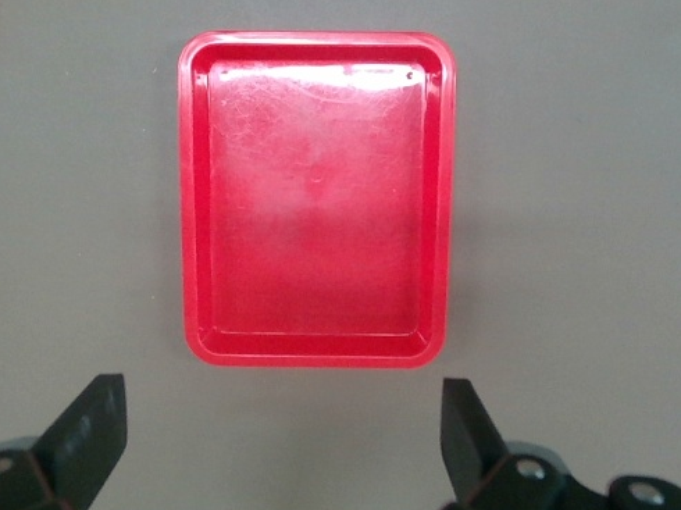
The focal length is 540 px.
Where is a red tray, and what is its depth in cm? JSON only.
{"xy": [316, 135], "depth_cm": 54.5}
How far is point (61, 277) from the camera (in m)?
0.570
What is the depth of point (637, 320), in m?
0.569
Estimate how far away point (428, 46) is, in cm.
50.7
